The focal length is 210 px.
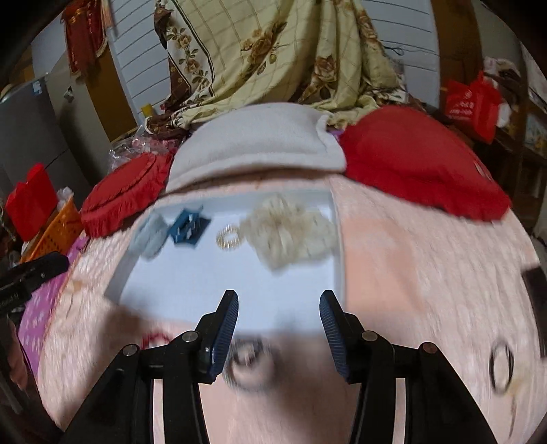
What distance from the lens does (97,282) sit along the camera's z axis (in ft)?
1.011

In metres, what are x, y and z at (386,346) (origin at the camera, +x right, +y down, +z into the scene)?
(0.043, 0.040, 0.066)

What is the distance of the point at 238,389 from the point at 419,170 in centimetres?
40.0

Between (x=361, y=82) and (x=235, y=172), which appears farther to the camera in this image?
(x=361, y=82)

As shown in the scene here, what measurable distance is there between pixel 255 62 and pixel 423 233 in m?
0.863

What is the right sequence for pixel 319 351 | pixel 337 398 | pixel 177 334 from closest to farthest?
pixel 337 398 < pixel 319 351 < pixel 177 334

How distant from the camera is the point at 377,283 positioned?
21.4cm

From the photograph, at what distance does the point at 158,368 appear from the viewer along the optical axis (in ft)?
0.203

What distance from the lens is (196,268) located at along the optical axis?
28.3cm

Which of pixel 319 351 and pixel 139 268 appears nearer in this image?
pixel 319 351

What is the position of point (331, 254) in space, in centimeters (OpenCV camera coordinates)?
(6.9, 1.4, 25.6)

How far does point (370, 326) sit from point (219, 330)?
166 millimetres

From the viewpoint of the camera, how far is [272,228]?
25.3cm

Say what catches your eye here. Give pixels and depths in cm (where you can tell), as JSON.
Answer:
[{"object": "orange basket", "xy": [51, 232]}, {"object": "cream scrunchie", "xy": [291, 232], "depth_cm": 25.1}]

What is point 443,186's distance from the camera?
258 millimetres

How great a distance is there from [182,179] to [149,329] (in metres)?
0.311

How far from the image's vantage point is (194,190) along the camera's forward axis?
0.439 m

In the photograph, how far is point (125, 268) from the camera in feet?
0.964
